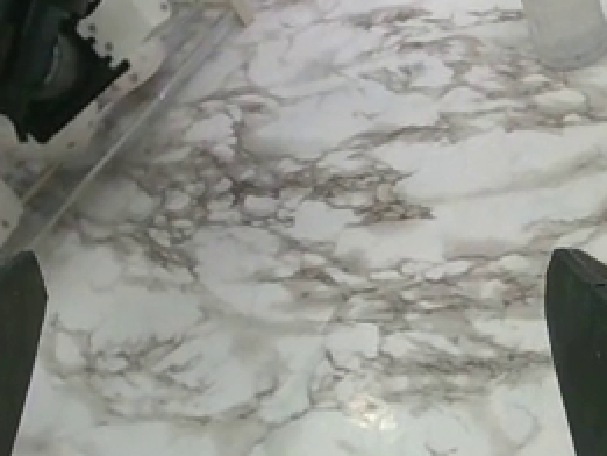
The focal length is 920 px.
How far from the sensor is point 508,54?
797 mm

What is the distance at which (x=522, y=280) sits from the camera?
0.627 metres

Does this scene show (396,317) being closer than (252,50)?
Yes

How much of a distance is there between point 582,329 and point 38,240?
32.11 inches

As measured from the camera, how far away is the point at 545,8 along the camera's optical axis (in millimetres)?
714

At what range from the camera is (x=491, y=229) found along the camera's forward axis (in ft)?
2.194

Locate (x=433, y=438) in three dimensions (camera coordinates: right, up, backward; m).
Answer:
(0.081, -0.129, -0.573)

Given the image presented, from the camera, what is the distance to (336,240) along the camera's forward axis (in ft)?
2.383

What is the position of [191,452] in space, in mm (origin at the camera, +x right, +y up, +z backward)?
(-76, -153, -643)

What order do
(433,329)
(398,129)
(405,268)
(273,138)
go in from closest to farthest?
(433,329) → (405,268) → (398,129) → (273,138)

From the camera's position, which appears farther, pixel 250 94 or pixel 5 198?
pixel 250 94

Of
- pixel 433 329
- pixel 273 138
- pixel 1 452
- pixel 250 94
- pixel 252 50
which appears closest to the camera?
pixel 1 452

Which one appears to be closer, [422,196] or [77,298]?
[422,196]

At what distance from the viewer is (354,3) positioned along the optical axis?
0.957m

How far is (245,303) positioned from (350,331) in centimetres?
10.0

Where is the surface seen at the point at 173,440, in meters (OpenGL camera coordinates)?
(-0.091, -0.148, -0.657)

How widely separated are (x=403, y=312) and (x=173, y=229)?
259 millimetres

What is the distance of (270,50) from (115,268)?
0.298 meters

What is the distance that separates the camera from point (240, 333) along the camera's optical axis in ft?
2.293

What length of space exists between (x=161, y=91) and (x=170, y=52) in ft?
0.278

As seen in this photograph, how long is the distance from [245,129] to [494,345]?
37.5cm

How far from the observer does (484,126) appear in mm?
745

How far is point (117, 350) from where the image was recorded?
29.22 inches
